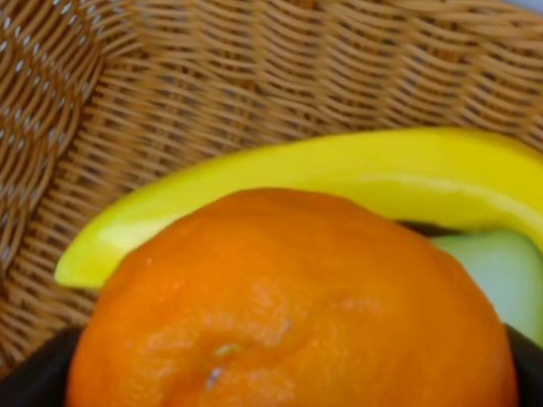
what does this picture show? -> a close-up of an orange fruit, a yellow banana and part of a pale green item in a woven basket.
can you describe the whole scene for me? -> a big orange fruit fills the lower part of the view, with a yellow banana curving behind it. a pale green object peeks out on the right, and the woven brown wicker of a basket surrounds them. dark parts that look like a gripper show at the lower left and right edges.
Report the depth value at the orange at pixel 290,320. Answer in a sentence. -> The orange at pixel 290,320 is at a depth of 8.0cm.
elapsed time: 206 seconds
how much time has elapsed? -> 206 seconds
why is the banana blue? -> it isn't blue, it's yellow
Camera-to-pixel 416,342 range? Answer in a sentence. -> Pixel 416,342 has a depth from the camera of 8.3cm.
